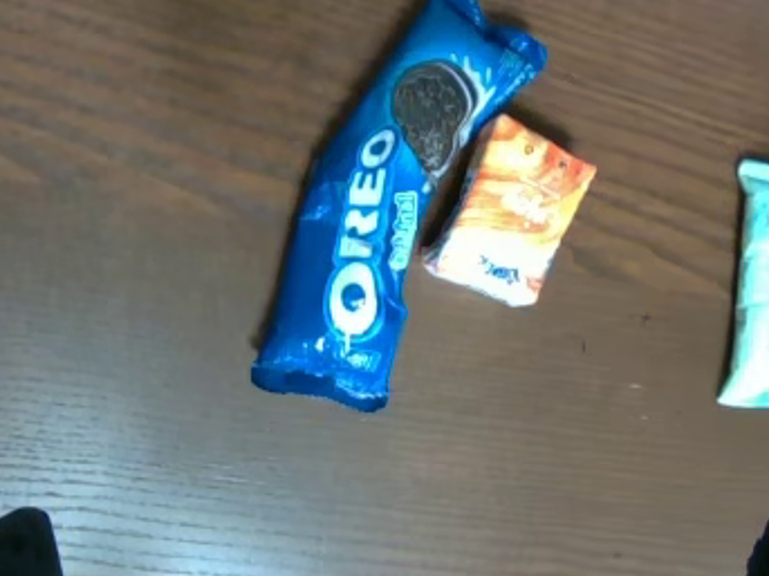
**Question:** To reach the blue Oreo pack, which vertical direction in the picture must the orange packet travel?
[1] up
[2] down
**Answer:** [1]

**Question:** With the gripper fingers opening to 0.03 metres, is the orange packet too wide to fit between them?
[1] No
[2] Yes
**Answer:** [2]

